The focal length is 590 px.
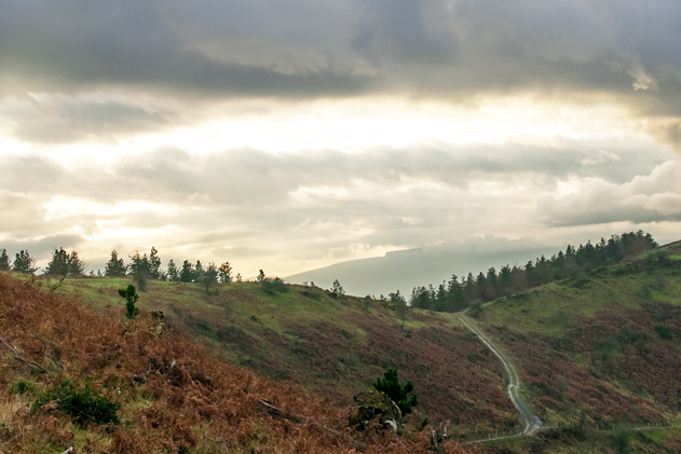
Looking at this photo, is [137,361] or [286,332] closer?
[137,361]

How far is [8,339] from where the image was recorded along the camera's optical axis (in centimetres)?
1315

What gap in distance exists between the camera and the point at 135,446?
963 centimetres

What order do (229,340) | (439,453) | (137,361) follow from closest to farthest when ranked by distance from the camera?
1. (137,361)
2. (439,453)
3. (229,340)

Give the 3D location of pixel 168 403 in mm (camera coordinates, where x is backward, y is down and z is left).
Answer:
(-13093, 3946, 3859)

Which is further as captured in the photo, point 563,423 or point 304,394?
point 563,423

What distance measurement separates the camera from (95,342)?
14.9m

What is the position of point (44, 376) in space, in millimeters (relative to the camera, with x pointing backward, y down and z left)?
(-11808, 3111, 6123)

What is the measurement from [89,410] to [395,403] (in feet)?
40.2

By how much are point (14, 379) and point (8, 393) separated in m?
0.87

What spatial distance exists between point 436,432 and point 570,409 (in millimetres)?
73586

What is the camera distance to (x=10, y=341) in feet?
42.9

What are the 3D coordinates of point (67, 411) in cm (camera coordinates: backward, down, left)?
(-1024, 328, 486)

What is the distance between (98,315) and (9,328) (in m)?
4.76

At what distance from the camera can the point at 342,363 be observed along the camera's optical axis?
244 ft

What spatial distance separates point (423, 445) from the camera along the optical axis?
1696 centimetres

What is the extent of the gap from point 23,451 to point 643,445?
271 feet

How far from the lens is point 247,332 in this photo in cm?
7249

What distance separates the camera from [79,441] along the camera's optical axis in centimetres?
934

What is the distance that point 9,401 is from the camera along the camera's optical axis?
30.9 feet

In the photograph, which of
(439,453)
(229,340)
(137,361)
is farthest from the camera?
(229,340)

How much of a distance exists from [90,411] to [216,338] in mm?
57852
